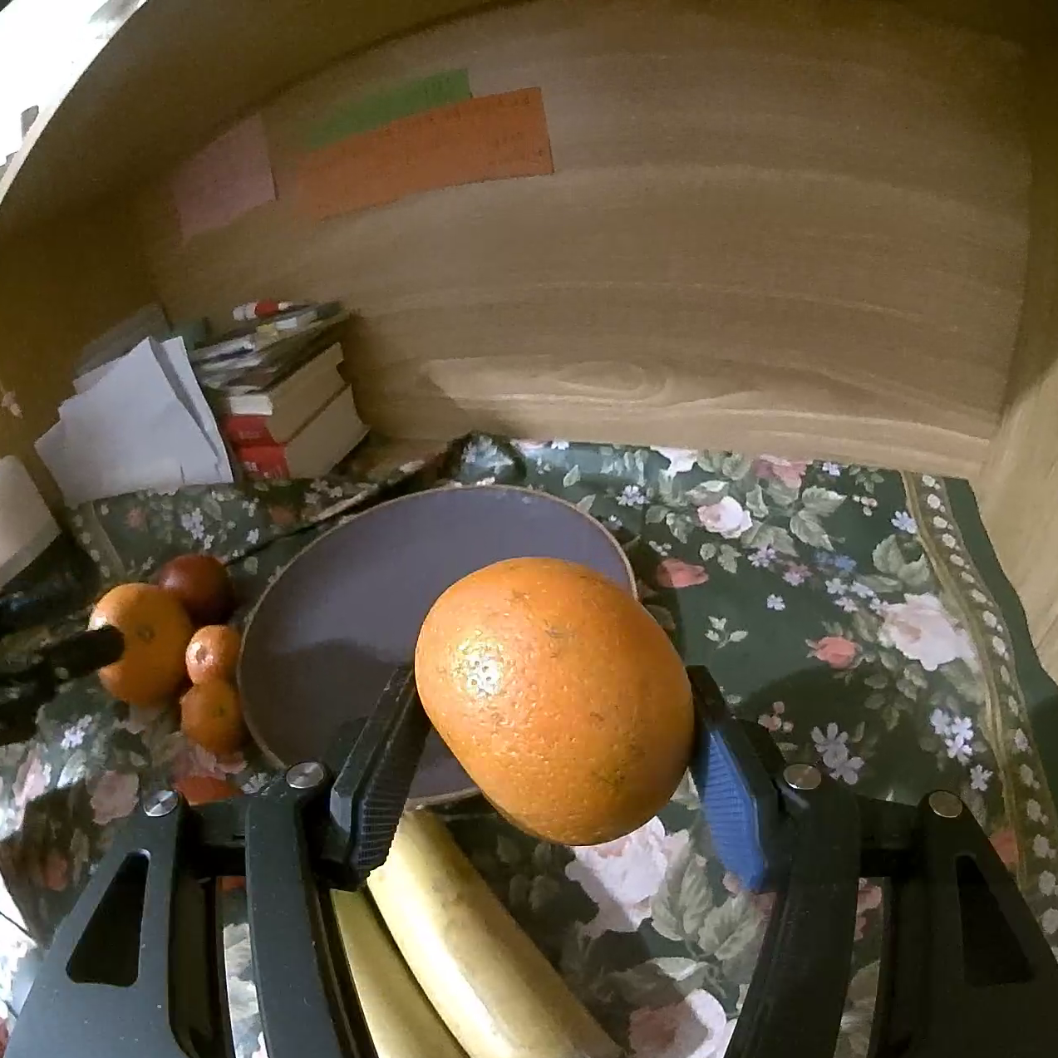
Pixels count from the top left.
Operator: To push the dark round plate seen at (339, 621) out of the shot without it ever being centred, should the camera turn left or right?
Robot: Right
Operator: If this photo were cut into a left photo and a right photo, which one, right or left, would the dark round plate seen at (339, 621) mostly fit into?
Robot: Left
